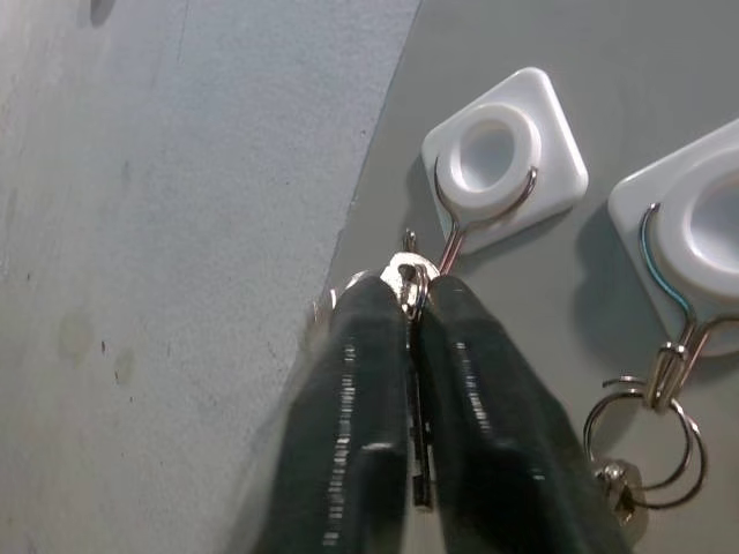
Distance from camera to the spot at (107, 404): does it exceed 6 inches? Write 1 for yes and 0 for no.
1
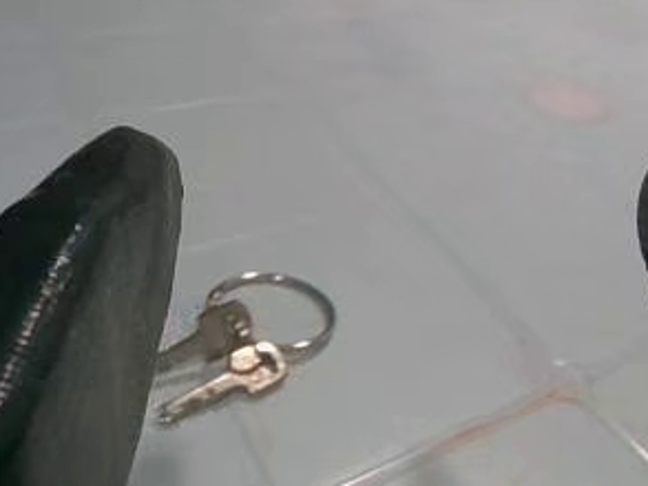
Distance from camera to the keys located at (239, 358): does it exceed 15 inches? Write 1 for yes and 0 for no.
0
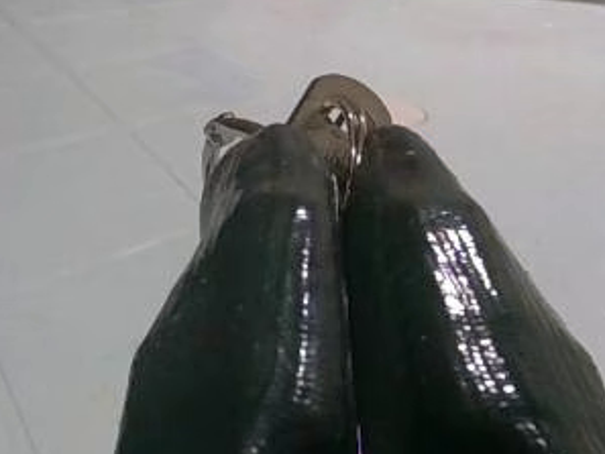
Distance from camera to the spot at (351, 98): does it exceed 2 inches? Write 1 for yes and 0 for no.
1
